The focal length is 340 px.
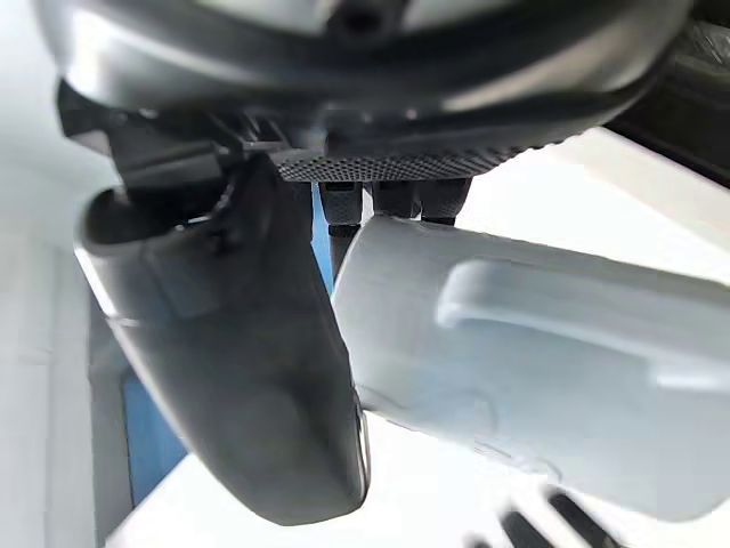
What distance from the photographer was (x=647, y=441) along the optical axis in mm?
75

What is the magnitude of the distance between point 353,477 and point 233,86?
8.1 cm

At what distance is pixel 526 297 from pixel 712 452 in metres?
0.051

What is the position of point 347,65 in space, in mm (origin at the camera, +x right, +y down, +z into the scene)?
(-3, -27, 43)

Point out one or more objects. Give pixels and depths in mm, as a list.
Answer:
- cup (536, 354): 78 mm

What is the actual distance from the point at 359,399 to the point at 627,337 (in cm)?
6.2

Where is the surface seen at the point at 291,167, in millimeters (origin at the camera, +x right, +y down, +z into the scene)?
(-19, -27, 81)

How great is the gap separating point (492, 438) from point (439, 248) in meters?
0.047

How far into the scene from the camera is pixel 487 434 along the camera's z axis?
0.269 ft

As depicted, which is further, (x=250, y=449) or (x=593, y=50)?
(x=250, y=449)

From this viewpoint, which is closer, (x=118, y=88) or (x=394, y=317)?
(x=118, y=88)

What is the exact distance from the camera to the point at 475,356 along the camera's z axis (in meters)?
0.081

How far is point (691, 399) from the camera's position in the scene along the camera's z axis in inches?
2.80

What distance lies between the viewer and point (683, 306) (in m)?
0.072

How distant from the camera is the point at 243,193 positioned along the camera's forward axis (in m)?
0.047

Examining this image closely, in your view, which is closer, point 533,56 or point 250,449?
point 533,56

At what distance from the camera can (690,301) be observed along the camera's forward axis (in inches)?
2.83

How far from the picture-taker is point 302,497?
3.12 inches
